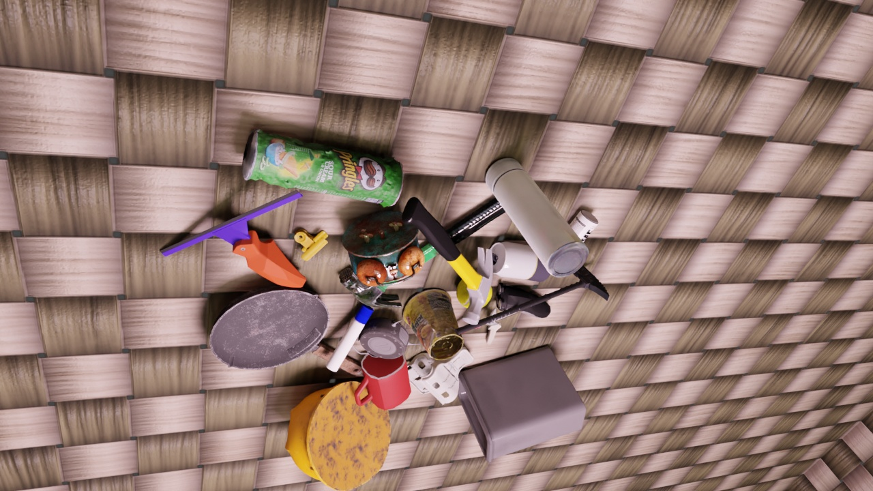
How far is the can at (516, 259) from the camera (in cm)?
115.4
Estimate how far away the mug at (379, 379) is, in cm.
123.3
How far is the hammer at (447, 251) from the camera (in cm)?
100.4
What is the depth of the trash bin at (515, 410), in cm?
135.7
